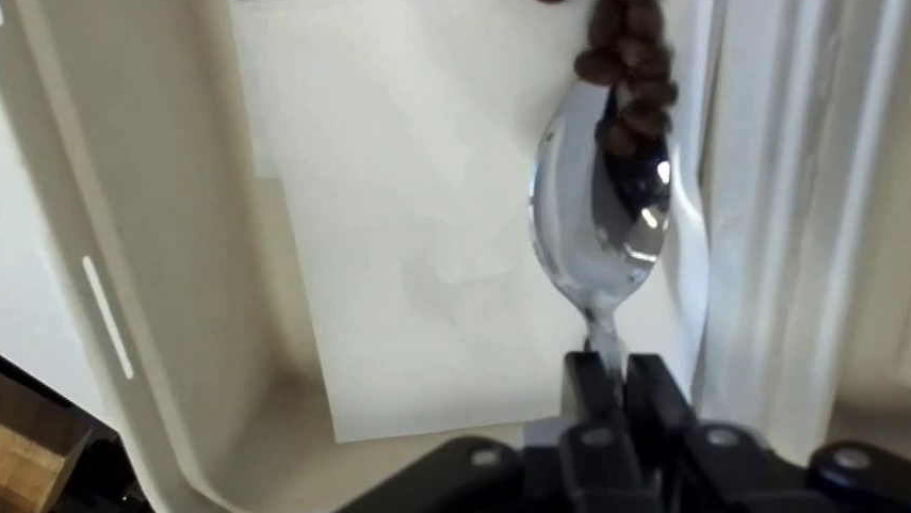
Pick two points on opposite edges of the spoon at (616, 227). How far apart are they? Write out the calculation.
True size ~ 3.1 cm
Edge pixels: (532, 213), (665, 235)
Size in pixels = sqrt((665 - 532)**2 + (235 - 213)**2) = 135 px
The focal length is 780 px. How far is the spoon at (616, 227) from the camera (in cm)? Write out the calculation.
Depth = focal length * true size / size in pixels = 780 * 3.1 / 135 = 17.9 cm
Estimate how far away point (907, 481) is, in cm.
11.4
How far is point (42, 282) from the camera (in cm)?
23.6
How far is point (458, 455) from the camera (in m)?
0.119
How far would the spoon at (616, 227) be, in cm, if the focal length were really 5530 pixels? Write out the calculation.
Depth = focal length * true size / size in pixels = 5530 * 3.1 / 135 = 127.0 cm
